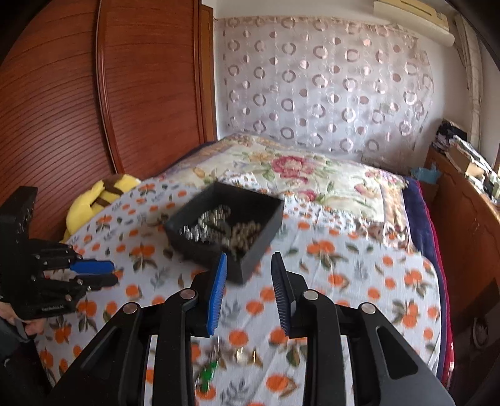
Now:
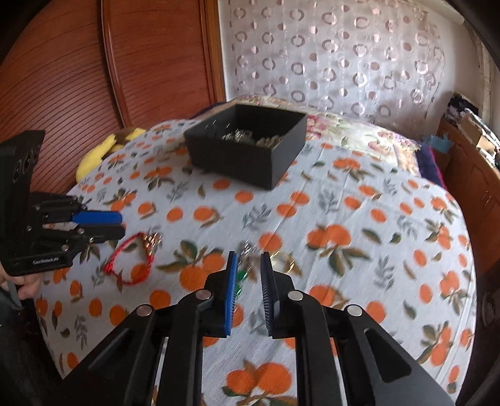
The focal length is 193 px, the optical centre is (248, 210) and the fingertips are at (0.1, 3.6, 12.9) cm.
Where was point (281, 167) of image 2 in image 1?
[254, 261]
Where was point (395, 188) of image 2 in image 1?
[366, 271]
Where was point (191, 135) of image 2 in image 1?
[168, 230]
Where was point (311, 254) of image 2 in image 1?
[272, 349]
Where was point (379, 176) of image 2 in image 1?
[352, 259]
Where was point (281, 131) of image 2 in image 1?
[257, 218]
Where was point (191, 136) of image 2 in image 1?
[168, 230]
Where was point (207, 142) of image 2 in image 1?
[183, 241]
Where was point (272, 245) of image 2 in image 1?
[239, 341]
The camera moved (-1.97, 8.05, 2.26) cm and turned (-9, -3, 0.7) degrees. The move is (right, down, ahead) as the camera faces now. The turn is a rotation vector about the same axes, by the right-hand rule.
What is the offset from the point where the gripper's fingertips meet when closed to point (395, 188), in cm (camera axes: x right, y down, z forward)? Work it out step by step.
In image 1: (366, 271)
Lens distortion: too large to triangulate
Estimated depth ≈ 21.0 cm
Right of the camera ≈ 20.3 cm
Down from the camera ≈ -3.1 cm
Offset = (right, down, depth) - fingertips = (20.3, -3.1, 21.0) - (0.1, 3.6, 12.9) = (20.2, -6.7, 8.1) cm
Is that point where the fingertips would close? no
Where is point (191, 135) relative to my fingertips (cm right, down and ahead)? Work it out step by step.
In image 1: (168, 230)
Lens distortion: too large to triangulate
Estimated depth ≈ 21.9 cm
Right of the camera ≈ -7.1 cm
Down from the camera ≈ -9.3 cm
Offset = (right, down, depth) - fingertips = (-7.1, -9.3, 21.9) - (0.1, 3.6, 12.9) = (-7.2, -12.9, 9.0) cm
Is that point where the fingertips would close? no
